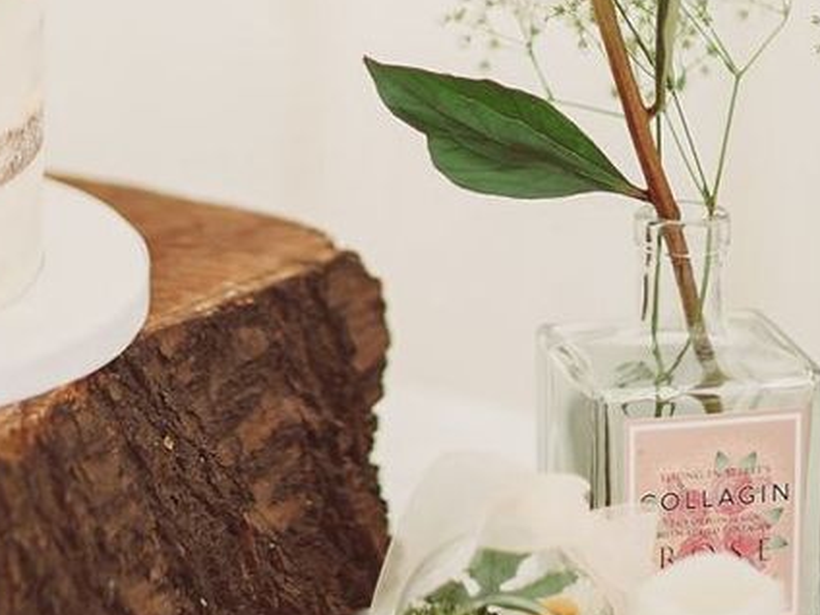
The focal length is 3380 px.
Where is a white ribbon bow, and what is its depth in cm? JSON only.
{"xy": [515, 527], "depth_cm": 120.2}
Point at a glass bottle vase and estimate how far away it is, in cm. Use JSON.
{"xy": [697, 420], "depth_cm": 125.0}
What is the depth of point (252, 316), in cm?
132.1
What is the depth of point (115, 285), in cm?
128.3
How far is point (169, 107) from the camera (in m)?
1.80
